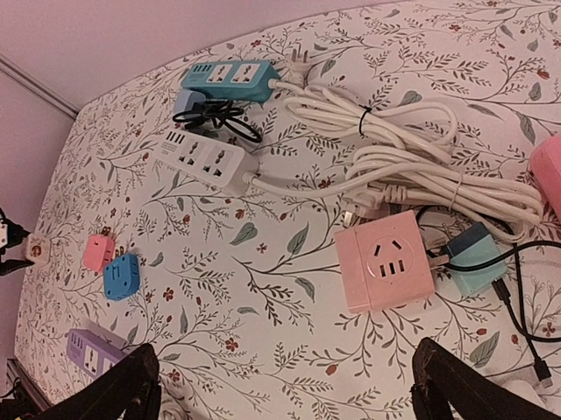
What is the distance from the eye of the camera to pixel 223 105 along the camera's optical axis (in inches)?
13.49

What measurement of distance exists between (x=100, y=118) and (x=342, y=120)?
598 mm

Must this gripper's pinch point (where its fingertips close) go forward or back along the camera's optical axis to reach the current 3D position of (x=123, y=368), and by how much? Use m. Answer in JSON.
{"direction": "back", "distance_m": 0.021}

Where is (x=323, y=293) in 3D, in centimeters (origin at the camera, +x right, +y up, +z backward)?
(3.7, -7.5, -25.4)

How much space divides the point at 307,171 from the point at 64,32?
1.964ft

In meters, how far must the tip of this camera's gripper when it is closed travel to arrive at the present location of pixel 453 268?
0.154

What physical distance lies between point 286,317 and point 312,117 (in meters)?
0.201

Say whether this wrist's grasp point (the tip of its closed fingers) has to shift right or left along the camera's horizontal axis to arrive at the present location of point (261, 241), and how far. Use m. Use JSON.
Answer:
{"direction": "left", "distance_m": 0.021}

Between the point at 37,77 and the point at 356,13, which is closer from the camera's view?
the point at 356,13

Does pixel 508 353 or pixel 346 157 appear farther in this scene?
pixel 346 157

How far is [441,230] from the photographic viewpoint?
0.228 metres

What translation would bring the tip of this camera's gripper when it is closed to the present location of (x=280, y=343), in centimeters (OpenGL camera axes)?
(-0.3, -7.0, -16.0)

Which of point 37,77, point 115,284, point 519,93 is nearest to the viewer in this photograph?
point 519,93

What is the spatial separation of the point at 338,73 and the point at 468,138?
0.566 ft

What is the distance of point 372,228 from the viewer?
0.646ft

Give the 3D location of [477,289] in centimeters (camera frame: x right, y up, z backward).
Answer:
(14.3, -5.9, -18.2)

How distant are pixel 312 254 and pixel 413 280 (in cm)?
11.2

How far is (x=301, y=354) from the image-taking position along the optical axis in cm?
24.2

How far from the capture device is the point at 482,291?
0.197 meters

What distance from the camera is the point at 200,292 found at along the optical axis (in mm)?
308

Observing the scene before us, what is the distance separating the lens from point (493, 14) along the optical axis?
0.885ft

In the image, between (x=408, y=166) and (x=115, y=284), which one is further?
(x=115, y=284)

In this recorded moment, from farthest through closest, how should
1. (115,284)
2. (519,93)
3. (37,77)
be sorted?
(37,77) → (115,284) → (519,93)

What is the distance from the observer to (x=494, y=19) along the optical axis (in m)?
0.267

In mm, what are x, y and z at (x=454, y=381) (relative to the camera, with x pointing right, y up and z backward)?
(48, -49, -65)

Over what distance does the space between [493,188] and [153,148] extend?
449 millimetres

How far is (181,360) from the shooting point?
288mm
